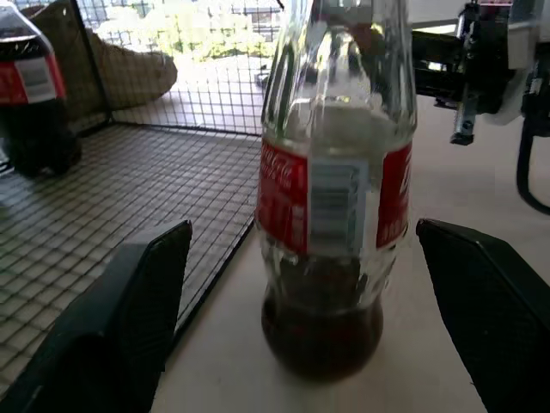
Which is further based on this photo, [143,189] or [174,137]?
[174,137]

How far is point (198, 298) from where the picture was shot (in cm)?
18.6

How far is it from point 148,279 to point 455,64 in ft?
0.711

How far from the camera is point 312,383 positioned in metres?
0.147

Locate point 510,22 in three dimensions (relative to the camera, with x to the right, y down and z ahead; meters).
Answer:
(0.117, -0.091, 0.167)

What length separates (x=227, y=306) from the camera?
18.2cm

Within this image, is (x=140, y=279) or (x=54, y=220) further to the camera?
(x=54, y=220)

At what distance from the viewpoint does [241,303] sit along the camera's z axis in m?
0.183

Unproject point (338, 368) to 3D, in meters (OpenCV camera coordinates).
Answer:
(0.027, 0.071, 0.145)

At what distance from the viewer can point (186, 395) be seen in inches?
5.60

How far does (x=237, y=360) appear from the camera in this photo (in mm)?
155

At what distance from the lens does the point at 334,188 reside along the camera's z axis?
0.335 ft

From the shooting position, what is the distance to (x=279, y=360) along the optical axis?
15.5cm

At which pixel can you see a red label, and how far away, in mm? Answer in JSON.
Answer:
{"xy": [284, 193], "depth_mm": 109}

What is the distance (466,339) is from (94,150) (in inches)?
15.13

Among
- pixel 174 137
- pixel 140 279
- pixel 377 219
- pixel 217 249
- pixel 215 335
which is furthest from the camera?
pixel 174 137

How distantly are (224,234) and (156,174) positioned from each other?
0.394 ft

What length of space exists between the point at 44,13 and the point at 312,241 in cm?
41.6
